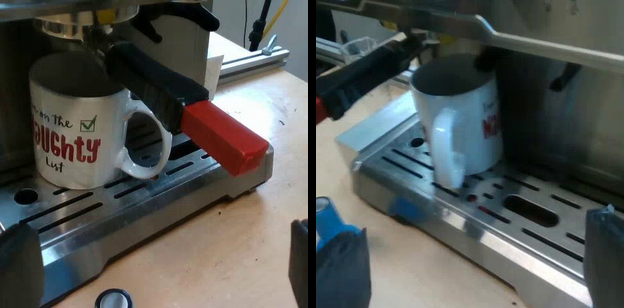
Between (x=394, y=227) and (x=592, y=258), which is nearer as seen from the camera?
(x=592, y=258)

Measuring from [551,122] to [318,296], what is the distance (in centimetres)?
32.8

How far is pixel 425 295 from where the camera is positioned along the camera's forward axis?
0.371 meters

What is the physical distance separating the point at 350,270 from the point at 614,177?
0.317 meters

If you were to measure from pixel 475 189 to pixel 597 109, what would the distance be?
0.438 feet

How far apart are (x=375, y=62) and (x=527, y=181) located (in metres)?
0.179

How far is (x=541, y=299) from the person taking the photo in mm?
321

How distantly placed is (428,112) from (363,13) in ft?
0.336

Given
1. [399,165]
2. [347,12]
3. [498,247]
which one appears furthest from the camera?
[399,165]

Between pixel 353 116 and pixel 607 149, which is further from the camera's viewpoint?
pixel 353 116

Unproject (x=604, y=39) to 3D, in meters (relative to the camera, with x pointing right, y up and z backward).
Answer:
(0.061, 0.052, -0.185)

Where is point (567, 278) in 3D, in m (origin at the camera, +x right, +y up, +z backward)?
(0.072, -0.093, -0.302)

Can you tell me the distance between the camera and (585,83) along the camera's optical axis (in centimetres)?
33.2

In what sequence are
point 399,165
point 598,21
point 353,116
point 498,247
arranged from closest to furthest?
point 598,21 → point 498,247 → point 399,165 → point 353,116

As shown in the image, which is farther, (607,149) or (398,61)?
(607,149)

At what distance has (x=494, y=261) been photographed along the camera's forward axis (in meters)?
0.344

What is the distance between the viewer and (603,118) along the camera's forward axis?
0.344m

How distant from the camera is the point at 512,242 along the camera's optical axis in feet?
1.097

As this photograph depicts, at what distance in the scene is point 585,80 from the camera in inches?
13.00

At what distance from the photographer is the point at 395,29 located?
31.4 centimetres

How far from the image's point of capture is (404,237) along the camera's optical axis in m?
0.429

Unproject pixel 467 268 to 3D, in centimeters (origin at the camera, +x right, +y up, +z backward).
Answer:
(-0.3, -11.0, -38.7)

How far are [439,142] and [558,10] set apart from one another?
16.6cm
